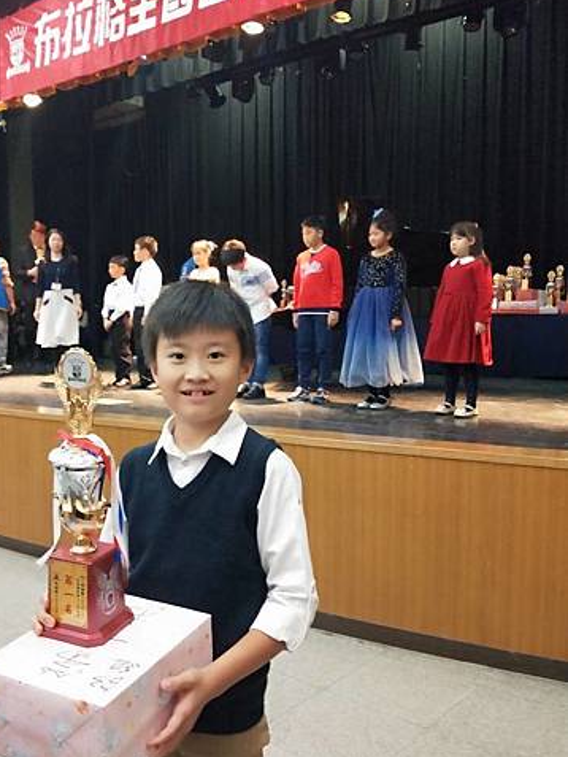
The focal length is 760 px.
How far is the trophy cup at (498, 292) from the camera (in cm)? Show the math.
Edges: (497, 272), (497, 310)
Real size ≈ 25.4 cm
Size in the image = 310 − 272 = 38 px
Distance = focal length × real size ÷ size in the image = 760 × 25.4 ÷ 38 = 508.0 cm
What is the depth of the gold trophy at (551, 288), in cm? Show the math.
Edges: (551, 269), (550, 307)
Real size ≈ 24.1 cm
Size in the image = √((551 − 550)² + (307 − 269)²) = 38 px
Distance = focal length × real size ÷ size in the image = 760 × 24.1 ÷ 38 = 482.0 cm
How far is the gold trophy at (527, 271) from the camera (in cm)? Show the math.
Edges: (527, 253), (526, 292)
Real size ≈ 27.0 cm
Size in the image = √((527 − 526)² + (292 − 253)²) = 39 px
Distance = focal length × real size ÷ size in the image = 760 × 27.0 ÷ 39 = 526.2 cm
